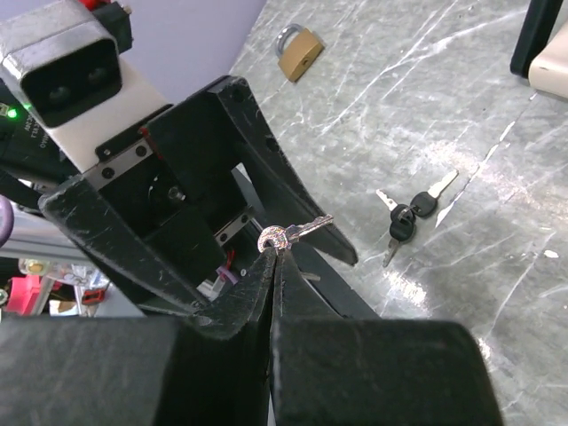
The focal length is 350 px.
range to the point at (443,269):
12.2 in
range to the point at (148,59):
24.1 in
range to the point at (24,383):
1.2 in
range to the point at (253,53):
24.3 in
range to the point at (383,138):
15.2 in
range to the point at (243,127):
7.5 in
